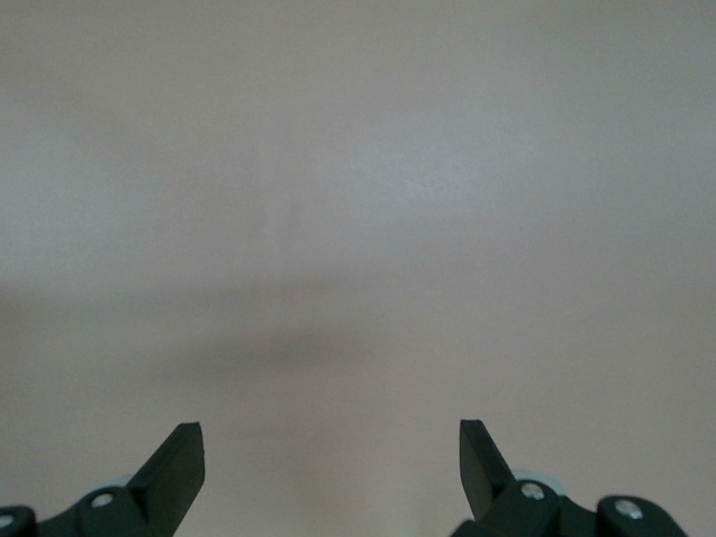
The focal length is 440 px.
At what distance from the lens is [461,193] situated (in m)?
0.60

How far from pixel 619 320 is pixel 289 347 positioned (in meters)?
0.48

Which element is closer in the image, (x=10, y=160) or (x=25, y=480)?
(x=10, y=160)

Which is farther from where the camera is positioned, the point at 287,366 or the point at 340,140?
the point at 287,366

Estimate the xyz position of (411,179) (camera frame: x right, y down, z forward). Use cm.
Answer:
(7.5, -12.4, 60.4)

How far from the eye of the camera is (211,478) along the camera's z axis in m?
0.67

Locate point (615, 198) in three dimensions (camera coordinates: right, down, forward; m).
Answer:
(0.361, -0.098, 0.604)

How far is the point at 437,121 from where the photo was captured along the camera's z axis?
23.32 inches

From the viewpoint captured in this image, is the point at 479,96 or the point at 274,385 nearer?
the point at 479,96

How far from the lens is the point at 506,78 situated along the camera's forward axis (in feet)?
1.92

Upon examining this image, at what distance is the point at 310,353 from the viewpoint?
638 millimetres

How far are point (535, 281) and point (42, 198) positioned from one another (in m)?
0.71

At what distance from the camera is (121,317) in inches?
24.96

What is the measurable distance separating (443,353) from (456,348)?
0.02 meters

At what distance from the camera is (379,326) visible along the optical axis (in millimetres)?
631

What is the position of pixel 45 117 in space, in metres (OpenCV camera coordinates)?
(-0.432, -0.209, 0.598)

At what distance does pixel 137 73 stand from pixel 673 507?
3.332 ft

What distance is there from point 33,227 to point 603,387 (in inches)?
33.94

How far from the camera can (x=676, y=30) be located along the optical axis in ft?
1.88

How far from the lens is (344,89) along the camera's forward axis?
1.930ft

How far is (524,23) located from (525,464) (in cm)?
63.3
